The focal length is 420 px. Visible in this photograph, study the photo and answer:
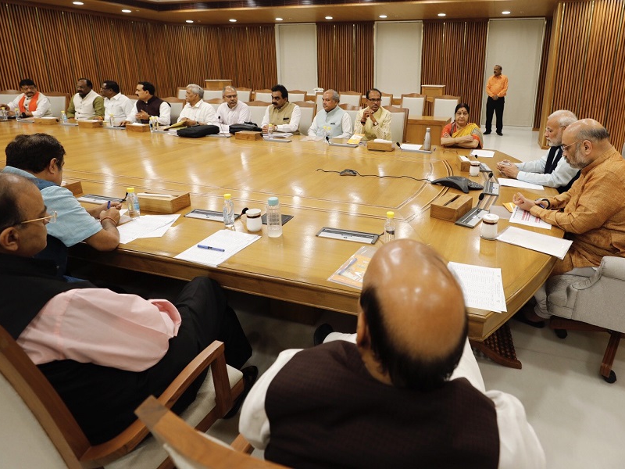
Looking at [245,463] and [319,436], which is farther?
[319,436]

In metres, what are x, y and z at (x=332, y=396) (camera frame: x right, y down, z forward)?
(0.03, 0.28, 0.71)

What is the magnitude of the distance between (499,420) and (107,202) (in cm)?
236

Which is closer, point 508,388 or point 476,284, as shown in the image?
point 476,284

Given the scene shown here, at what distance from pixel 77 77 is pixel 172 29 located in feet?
10.0

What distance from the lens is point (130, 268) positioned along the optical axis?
77.6 inches

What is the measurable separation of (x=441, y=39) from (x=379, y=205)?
884 cm

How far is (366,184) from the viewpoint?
2.86m

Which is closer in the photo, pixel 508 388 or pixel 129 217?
pixel 508 388

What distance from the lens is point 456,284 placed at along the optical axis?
0.67 metres

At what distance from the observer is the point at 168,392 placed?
1173 millimetres

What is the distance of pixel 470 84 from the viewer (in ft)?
32.1

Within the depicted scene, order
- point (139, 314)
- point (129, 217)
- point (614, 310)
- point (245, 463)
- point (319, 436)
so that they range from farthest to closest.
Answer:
point (129, 217) > point (614, 310) > point (139, 314) > point (319, 436) > point (245, 463)

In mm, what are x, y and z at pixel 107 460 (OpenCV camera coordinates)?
(-503, 557, 1065)

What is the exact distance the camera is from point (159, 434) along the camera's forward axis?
61 cm

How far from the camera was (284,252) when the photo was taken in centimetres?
183

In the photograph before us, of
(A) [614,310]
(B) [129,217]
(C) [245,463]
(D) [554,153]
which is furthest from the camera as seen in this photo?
(D) [554,153]

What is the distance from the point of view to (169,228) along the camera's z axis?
2.14m

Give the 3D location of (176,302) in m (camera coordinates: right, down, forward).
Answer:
(-0.50, 0.26, 1.60)

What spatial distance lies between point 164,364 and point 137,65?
1142cm

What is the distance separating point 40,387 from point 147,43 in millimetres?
11941

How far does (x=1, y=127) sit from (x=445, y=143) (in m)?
5.19

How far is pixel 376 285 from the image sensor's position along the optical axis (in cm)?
68
